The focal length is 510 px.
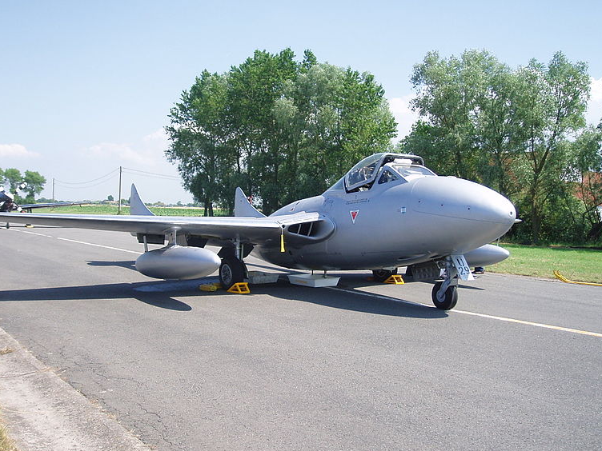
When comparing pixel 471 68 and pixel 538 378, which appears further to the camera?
pixel 471 68

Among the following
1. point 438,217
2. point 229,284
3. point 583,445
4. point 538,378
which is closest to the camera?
point 583,445

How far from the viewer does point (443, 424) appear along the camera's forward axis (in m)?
4.13

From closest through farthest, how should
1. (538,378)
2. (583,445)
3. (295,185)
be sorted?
(583,445) < (538,378) < (295,185)

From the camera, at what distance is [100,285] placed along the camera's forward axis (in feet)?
38.3

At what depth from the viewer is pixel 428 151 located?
40.9 metres

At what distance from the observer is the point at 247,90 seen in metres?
54.3

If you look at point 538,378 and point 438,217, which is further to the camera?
point 438,217

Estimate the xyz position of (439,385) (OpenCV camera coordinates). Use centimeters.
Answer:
(138, 159, 510)

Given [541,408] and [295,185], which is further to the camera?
[295,185]

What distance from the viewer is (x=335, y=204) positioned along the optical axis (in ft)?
36.0

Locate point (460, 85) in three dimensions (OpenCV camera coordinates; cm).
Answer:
(1275, -1116, 4055)

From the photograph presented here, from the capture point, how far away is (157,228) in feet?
34.7

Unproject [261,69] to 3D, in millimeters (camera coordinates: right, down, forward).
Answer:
(-4157, -16420, 53334)

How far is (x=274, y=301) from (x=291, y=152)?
4311cm

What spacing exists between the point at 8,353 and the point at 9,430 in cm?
252

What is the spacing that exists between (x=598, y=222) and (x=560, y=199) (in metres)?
3.32

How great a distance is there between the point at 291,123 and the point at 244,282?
37050 millimetres

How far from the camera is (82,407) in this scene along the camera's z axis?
4348mm

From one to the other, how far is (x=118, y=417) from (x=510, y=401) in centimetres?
345

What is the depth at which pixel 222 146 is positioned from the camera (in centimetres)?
5799

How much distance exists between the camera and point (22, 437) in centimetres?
375

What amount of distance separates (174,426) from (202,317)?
4434mm
